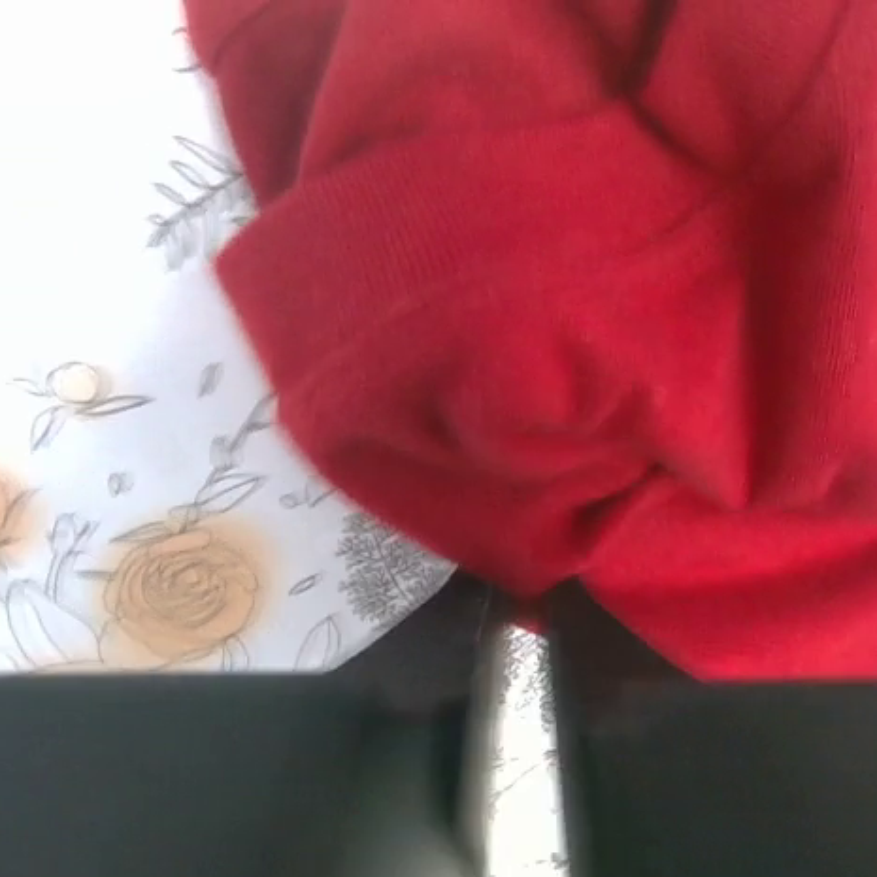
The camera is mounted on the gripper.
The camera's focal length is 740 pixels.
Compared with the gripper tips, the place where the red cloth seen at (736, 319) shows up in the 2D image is higher.
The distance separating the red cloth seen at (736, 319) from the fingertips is 6 cm.
